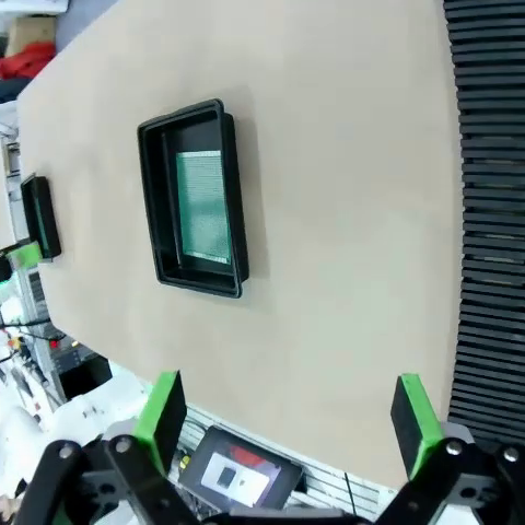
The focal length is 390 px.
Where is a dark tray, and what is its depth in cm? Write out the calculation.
Position in the image: (187, 147)
Opposite edges: (183, 109), (202, 291)
Size in pixels = √((202 - 183)² + (291 - 109)²) = 183 px
Real size ≈ 19.1 cm
Distance = focal length × real size / size in pixels = 390 × 19.1 / 183 = 40.7 cm
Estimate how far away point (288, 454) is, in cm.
65.9
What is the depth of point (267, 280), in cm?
38.9
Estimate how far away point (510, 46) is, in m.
0.18
